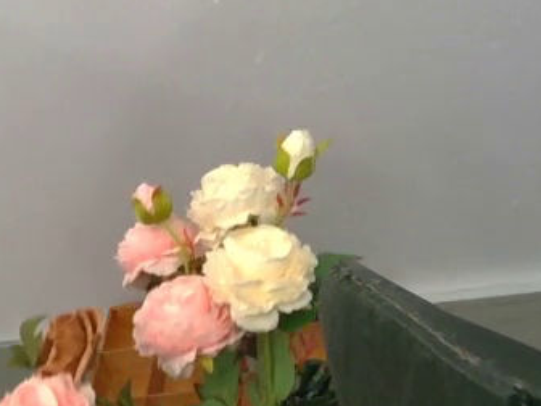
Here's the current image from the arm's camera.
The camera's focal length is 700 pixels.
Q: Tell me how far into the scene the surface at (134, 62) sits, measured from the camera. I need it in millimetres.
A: 792 millimetres or so.
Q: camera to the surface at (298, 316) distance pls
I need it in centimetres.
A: Roughly 46.9 centimetres from the viewpoint.
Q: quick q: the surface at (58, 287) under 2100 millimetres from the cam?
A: yes
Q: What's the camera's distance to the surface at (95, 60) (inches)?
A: Looks like 31.2 inches.
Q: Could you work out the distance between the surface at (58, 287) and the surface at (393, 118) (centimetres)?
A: I'd say 54.5 centimetres.
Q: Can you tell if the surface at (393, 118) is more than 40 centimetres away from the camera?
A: yes
